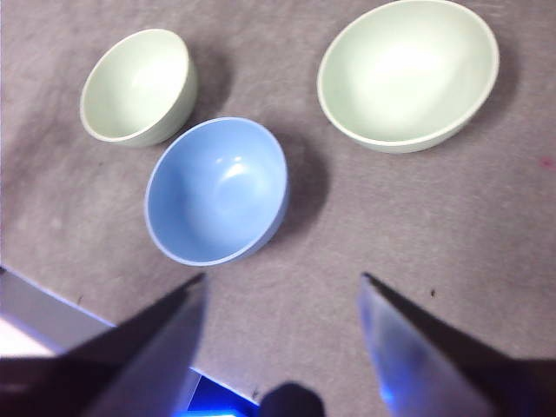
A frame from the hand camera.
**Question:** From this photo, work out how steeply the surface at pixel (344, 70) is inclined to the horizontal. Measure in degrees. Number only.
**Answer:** 62

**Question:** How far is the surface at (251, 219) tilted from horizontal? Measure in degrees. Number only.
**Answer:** 9

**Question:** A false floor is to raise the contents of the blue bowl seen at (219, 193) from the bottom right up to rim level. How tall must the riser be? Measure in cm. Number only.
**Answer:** 5

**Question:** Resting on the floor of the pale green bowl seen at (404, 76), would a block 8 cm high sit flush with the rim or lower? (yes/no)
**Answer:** no

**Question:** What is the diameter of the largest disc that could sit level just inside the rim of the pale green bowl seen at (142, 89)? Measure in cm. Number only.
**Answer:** 13

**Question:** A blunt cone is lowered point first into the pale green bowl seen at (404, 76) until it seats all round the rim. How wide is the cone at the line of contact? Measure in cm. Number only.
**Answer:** 13

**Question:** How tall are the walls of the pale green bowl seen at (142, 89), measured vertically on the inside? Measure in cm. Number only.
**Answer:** 5

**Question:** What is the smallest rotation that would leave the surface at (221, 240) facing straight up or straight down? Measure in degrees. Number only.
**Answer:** 37

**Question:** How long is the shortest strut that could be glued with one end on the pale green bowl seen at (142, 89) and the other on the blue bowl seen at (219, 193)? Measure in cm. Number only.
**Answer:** 3

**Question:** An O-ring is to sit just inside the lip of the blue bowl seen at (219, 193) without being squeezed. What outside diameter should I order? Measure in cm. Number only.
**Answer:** 13

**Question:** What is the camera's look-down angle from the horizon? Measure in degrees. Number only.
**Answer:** 62

